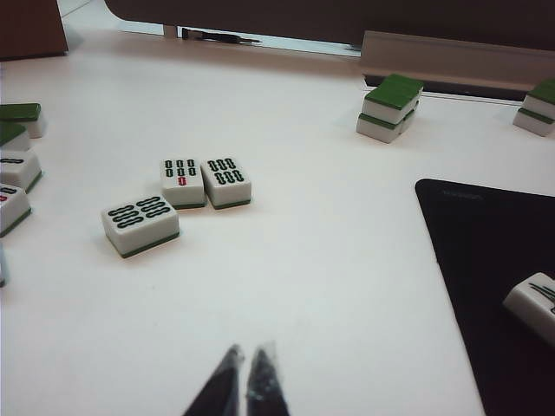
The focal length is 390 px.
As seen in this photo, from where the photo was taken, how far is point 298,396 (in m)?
0.21

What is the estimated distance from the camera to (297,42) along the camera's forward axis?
0.76 metres

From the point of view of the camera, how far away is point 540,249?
32.6cm

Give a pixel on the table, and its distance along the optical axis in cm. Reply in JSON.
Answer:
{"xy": [303, 286], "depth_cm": 27.5}

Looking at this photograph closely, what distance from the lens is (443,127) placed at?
511 mm

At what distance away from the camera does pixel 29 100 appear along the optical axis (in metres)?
0.47

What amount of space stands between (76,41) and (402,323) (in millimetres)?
682

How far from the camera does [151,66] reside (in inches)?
23.41

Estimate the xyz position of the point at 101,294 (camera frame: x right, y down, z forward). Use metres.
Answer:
(-0.119, 0.055, 0.255)

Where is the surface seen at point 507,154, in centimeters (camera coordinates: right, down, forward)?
(26.2, -6.4, 46.6)

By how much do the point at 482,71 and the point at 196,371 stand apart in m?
0.68

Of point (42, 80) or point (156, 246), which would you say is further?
point (42, 80)

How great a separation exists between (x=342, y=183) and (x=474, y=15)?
0.47 metres

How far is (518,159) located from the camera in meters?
0.46

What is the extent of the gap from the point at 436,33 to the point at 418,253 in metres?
0.51

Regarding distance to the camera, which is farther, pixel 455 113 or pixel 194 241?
pixel 455 113

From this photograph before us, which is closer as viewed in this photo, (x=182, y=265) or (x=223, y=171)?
(x=182, y=265)

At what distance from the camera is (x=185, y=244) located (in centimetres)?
29.7
